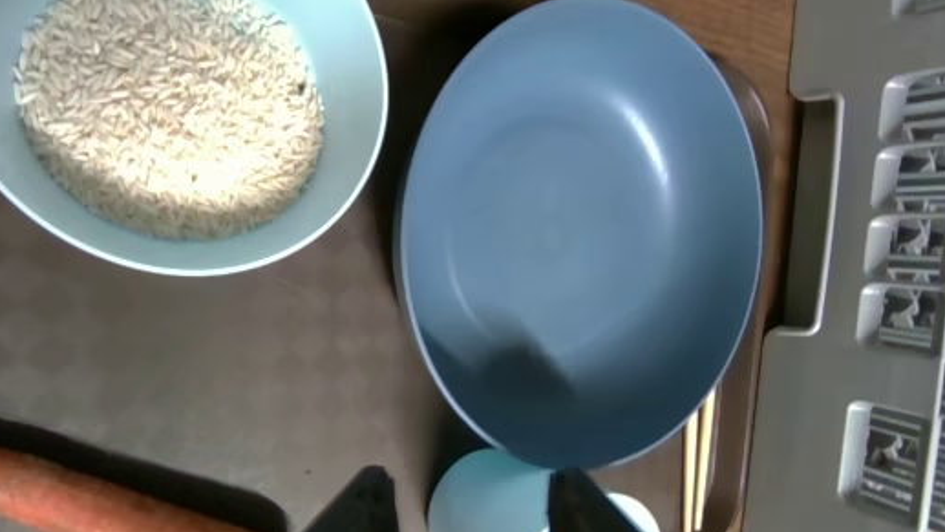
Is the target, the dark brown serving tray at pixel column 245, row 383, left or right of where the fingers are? Left.
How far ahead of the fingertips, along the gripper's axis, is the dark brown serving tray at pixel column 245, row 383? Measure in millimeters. Around 120 millimeters.
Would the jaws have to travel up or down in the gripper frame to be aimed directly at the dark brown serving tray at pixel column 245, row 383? Down.
